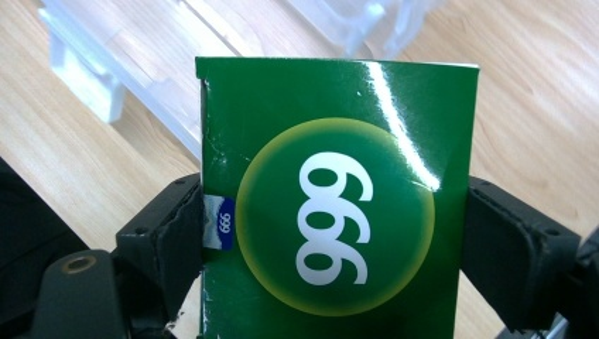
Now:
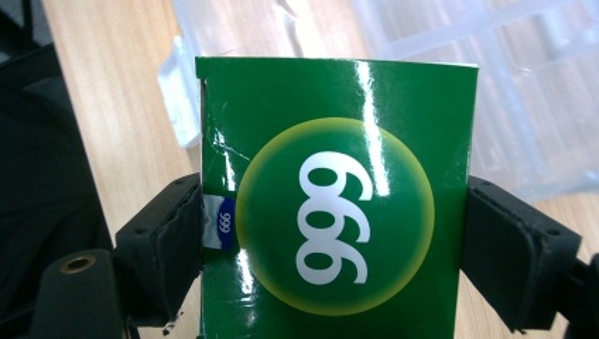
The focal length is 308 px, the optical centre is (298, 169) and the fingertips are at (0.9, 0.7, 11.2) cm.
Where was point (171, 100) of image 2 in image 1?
[77, 86]
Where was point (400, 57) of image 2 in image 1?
out of view
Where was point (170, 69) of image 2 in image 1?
[62, 58]
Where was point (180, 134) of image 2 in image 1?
[101, 113]
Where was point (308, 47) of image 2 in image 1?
out of view
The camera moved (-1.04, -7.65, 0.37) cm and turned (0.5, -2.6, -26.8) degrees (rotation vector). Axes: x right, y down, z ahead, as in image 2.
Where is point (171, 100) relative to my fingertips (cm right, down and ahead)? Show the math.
Match in image 1: (77, 86)
Lens distortion: small
With the camera's turn undone = (77, 86) rotated by (-0.5, 2.6, 26.8) degrees = (156, 6)
Disparity in y = 6 - 100 = -94 px
Pixels from centre = 6 - 169 = -163 px
Depth = (focal length * move down - pixels from centre * move ahead) / disparity = (308 * (-7.65) - (-163) * 0.37) / (-94) = (-2356.2 - (-60.31)) / (-94) = -2295.89 / (-94) = 24.4 cm
Right of the camera = (x - centre x) * depth / focal length = (171 - 298) * 24.4 / 308 = -10.1 cm
Down from the camera = (y - centre y) * depth / focal length = (100 - 169) * 24.4 / 308 = -5.5 cm
Offset = (right, down, depth) - fingertips = (-10.1, -5.5, 24.4) - (0.9, 0.7, 11.2) = (-11.0, -6.2, 13.2) cm
Between the fingers? no
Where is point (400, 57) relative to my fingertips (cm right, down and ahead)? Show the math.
Match in image 1: out of view, so can't triangulate
Depth by eye: about 30.7 cm
Right of the camera = (x - centre x) * depth / focal length = (400 - 298) * 30.7 / 308 = 10.2 cm
Down from the camera = (y - centre y) * depth / focal length = (57 - 169) * 30.7 / 308 = -11.2 cm
Offset = (right, down, depth) - fingertips = (10.2, -11.2, 30.7) - (0.9, 0.7, 11.2) = (9.3, -11.9, 19.5) cm
Between the fingers? no
